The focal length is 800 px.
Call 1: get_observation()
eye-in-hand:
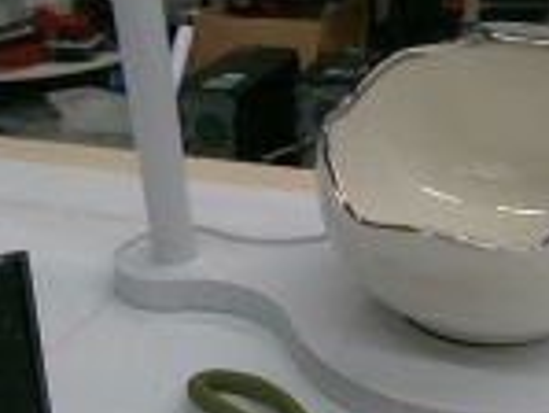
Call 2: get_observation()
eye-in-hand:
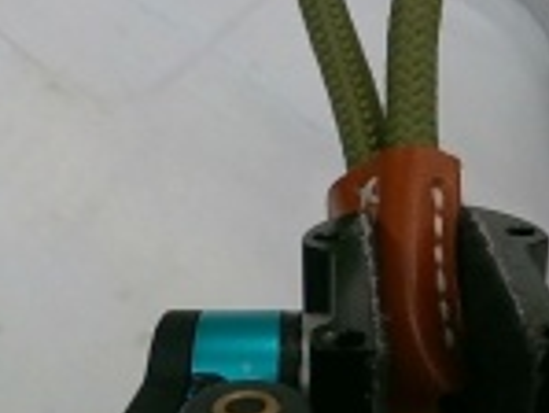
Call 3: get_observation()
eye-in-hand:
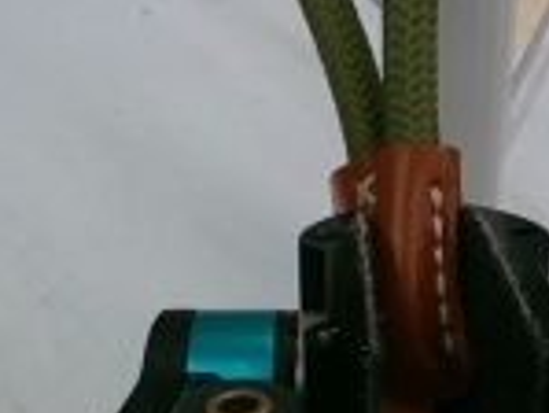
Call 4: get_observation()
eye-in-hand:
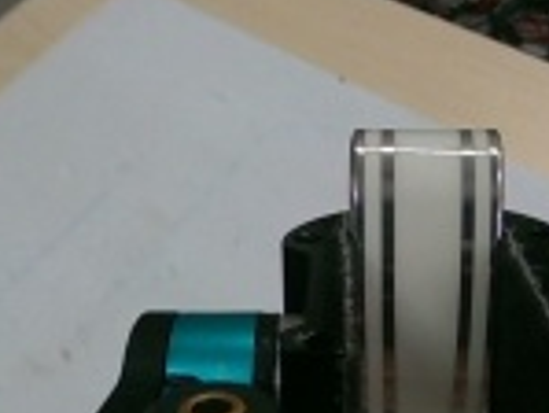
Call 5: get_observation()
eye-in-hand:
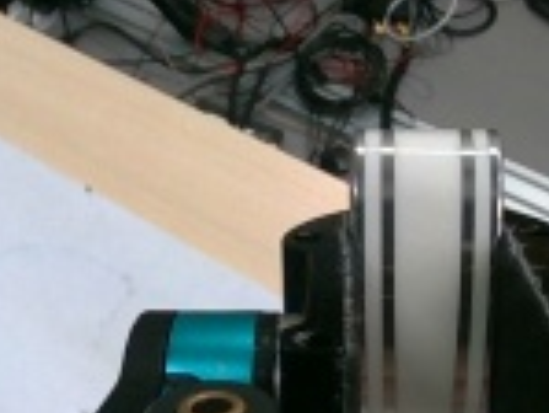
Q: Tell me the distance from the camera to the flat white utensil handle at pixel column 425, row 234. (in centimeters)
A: 9.4 centimeters
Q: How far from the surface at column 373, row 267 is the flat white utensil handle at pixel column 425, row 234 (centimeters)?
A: 0.7 centimeters
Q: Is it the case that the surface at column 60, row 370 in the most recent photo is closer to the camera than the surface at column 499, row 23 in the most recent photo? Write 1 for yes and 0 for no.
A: 1
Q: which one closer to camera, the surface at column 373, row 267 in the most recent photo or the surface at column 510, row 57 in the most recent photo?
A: the surface at column 373, row 267 in the most recent photo
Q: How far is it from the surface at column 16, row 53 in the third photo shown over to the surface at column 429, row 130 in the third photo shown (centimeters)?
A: 31.7 centimeters
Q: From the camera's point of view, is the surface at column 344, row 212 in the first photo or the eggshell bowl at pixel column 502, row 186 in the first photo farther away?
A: the eggshell bowl at pixel column 502, row 186 in the first photo
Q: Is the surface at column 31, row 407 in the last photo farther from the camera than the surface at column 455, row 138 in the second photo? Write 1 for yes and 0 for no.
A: 1
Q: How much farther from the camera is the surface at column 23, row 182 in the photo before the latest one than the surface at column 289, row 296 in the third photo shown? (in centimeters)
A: 18.3 centimeters
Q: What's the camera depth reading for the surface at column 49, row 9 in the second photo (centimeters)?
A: 28.0 centimeters
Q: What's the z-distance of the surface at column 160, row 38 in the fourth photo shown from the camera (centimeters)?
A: 52.3 centimeters
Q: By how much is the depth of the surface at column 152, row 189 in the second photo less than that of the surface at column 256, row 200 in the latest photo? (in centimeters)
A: 17.0 centimeters
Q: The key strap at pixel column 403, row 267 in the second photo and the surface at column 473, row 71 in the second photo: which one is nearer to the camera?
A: the key strap at pixel column 403, row 267 in the second photo
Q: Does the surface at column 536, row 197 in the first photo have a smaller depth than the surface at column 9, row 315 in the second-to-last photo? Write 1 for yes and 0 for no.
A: 1
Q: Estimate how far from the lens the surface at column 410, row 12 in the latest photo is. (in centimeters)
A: 138.3 centimeters
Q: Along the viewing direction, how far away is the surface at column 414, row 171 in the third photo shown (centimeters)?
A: 10.4 centimeters
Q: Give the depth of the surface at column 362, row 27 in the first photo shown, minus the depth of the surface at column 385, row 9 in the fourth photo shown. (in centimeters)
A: 252.0 centimeters
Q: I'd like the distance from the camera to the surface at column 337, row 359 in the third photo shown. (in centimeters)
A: 7.8 centimeters
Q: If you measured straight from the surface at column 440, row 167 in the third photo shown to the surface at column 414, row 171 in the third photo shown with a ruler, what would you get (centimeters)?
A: 0.4 centimeters
